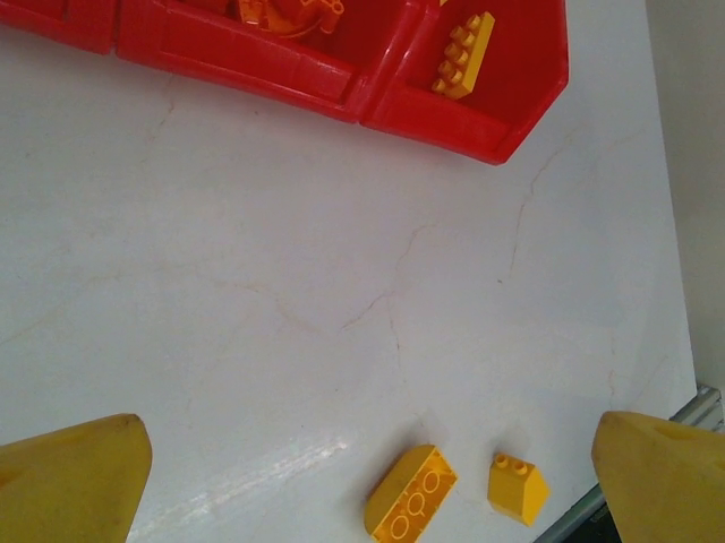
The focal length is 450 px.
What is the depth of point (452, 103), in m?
0.262
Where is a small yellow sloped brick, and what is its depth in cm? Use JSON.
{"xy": [518, 488], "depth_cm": 31.0}
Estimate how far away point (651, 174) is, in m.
0.502
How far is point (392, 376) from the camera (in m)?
0.285
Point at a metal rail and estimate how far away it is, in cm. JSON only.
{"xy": [702, 408], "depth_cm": 55.5}
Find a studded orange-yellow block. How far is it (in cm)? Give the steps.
Pixel: (410, 502)
Edge pixels: (383, 479), (434, 513)
Size in the image = sqrt((434 - 383)^2 + (513 - 479)^2) = 61 px
Real size ≈ 3.8 cm
Distance = focal length * real size / size in the image = 450 * 3.8 / 61 = 28.0 cm
